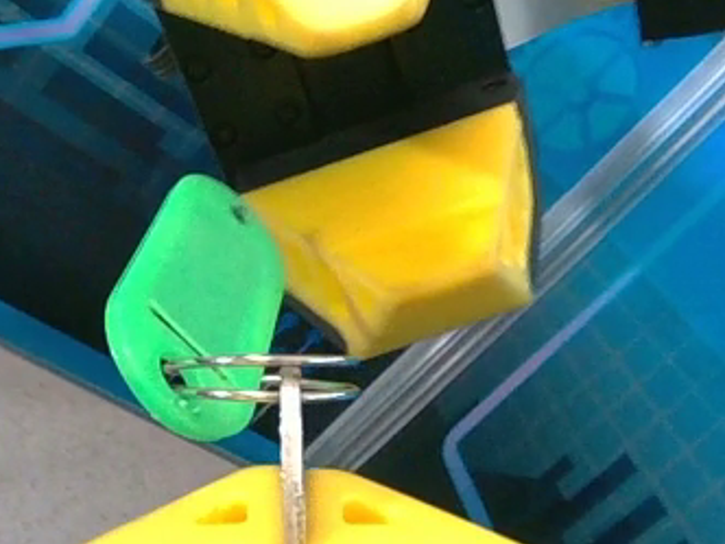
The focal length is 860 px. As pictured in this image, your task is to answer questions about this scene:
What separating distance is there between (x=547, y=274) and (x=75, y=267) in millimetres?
467

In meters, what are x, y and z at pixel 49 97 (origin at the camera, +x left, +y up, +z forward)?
(0.264, 0.147, 0.692)

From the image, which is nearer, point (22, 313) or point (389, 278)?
point (389, 278)

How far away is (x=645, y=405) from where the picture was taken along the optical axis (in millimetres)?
750

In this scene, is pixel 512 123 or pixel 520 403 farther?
pixel 520 403

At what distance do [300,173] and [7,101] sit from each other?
59.7 cm

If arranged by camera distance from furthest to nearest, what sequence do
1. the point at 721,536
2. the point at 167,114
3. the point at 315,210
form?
the point at 167,114
the point at 721,536
the point at 315,210

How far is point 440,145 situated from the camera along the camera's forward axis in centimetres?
16.7

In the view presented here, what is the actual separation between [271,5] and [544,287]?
0.818 m

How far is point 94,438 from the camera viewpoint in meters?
0.734

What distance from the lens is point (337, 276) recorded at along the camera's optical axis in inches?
5.35

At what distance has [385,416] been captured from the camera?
37.41 inches

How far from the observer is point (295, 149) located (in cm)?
18.5

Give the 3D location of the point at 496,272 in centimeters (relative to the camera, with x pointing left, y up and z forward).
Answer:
(-1.9, 0.0, 12.4)

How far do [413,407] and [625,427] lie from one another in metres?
0.252

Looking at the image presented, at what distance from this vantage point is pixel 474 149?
6.28 inches

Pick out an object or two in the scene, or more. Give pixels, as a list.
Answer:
- key [293,442]

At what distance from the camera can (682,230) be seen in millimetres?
808
